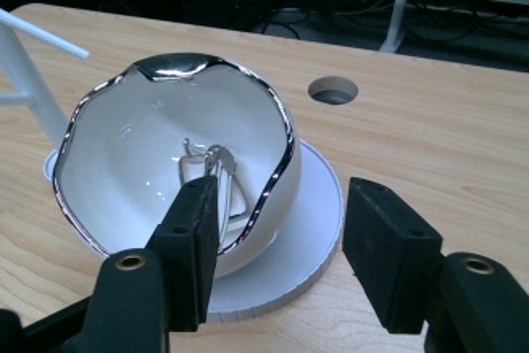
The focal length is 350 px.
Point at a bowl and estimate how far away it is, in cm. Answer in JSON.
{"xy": [184, 120], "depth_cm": 24.7}
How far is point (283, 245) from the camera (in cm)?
23.1
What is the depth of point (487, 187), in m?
0.26
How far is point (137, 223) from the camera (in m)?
0.24
